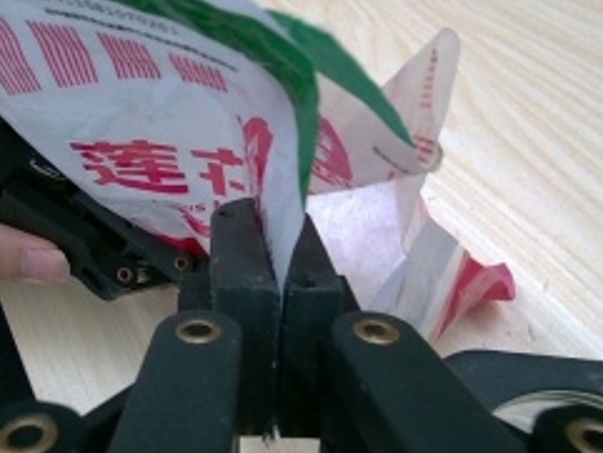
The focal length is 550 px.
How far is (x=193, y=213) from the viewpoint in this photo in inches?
6.16

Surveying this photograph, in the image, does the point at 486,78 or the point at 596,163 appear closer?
the point at 596,163

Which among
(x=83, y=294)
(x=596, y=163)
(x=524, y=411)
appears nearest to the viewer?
(x=524, y=411)

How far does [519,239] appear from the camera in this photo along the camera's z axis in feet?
0.848

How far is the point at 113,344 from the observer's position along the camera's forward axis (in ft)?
0.786

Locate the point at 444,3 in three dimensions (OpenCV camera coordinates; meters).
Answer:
(0.082, -0.131, 0.332)

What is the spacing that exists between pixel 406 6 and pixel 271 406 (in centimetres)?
30.3

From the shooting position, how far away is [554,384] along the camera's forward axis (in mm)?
147

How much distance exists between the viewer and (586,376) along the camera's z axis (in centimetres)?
14.8

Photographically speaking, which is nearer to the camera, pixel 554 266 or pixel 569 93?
pixel 554 266

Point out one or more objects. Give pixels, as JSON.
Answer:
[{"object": "packet", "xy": [156, 98]}]

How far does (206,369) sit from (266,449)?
0.555 ft

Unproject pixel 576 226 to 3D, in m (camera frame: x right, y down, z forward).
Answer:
(0.118, 0.000, 0.261)

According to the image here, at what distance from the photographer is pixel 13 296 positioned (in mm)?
252

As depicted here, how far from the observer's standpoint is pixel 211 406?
57mm

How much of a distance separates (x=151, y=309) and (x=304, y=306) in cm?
18.3

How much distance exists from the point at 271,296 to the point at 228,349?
0.014 m

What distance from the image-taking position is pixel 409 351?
71 millimetres
